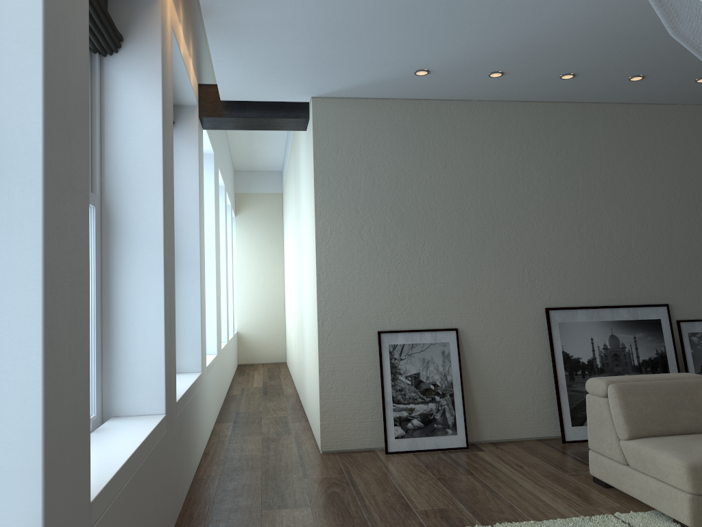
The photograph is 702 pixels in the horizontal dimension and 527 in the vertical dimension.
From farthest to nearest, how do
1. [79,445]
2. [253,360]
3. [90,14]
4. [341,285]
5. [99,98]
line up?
[253,360]
[341,285]
[99,98]
[90,14]
[79,445]

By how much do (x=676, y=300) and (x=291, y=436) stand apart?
3.76 m

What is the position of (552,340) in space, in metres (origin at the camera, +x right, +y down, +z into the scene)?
(1.76, 0.67, 5.30)

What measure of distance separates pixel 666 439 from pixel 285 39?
3431 mm

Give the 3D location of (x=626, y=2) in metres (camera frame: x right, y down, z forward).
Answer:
(1.66, -1.57, 3.65)

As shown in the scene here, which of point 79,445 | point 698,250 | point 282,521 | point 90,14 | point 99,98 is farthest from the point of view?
point 698,250

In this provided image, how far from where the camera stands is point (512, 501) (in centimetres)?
373

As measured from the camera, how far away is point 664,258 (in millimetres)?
5578

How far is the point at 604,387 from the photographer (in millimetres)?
3880

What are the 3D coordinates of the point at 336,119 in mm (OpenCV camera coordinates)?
(-126, -1238, 5217)

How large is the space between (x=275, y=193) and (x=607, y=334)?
8414 millimetres

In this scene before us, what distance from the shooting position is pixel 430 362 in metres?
5.14

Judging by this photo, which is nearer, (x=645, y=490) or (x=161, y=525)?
(x=161, y=525)

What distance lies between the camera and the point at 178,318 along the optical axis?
17.1 ft

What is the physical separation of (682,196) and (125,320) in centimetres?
499

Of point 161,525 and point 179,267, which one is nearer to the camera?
point 161,525

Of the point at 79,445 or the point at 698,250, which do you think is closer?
the point at 79,445

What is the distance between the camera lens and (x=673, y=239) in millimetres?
5601

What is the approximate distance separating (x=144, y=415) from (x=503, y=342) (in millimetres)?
3189

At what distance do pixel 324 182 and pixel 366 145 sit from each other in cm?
49

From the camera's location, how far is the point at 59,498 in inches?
61.3

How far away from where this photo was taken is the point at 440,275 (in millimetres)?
5262

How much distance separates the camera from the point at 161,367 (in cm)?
328
